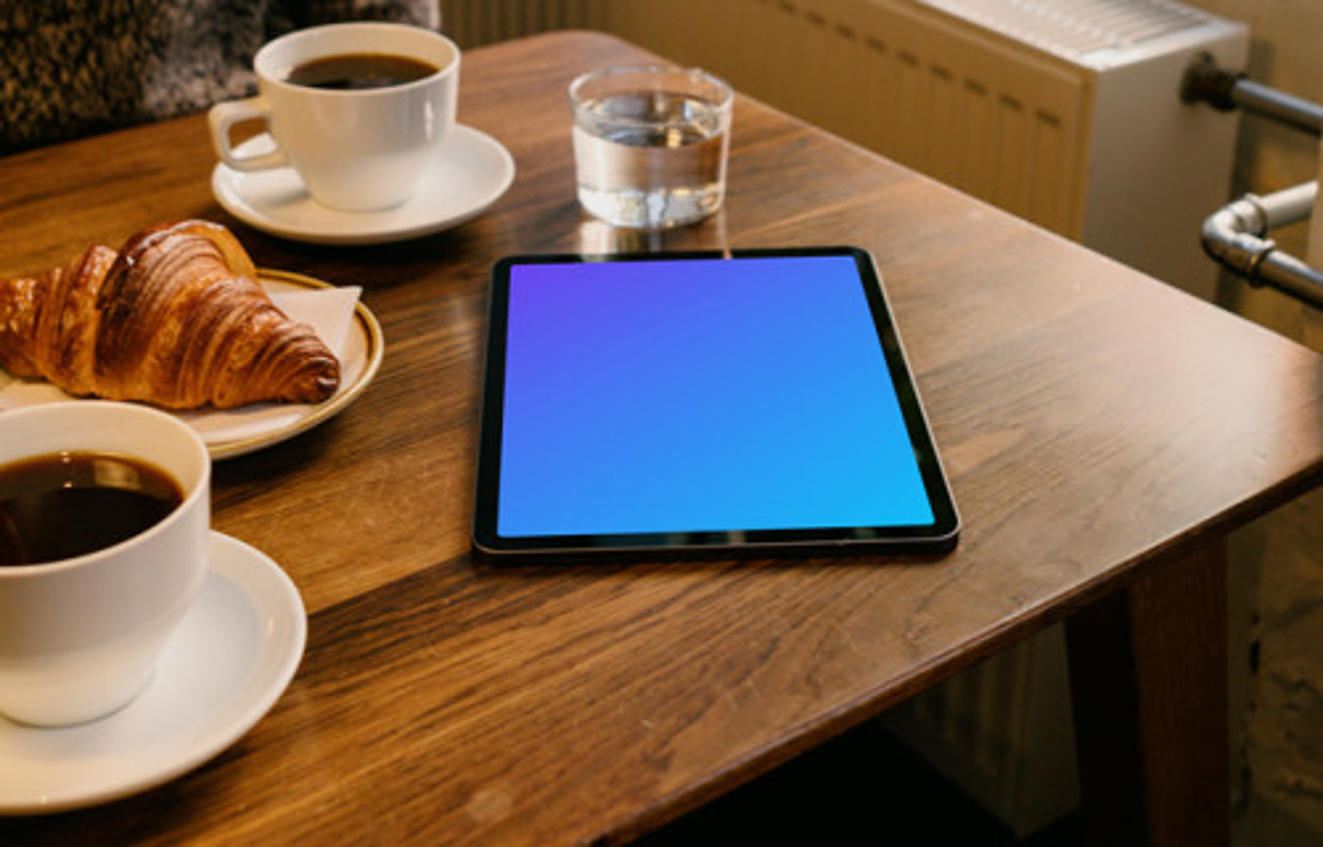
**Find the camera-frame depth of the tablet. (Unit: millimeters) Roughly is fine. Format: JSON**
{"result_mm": 986}

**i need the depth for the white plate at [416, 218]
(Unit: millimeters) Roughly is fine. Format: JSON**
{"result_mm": 1119}

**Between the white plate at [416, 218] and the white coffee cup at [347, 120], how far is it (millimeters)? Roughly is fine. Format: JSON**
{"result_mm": 63}

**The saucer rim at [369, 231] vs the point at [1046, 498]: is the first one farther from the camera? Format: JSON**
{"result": true}

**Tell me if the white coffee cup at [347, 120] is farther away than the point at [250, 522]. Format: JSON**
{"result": true}

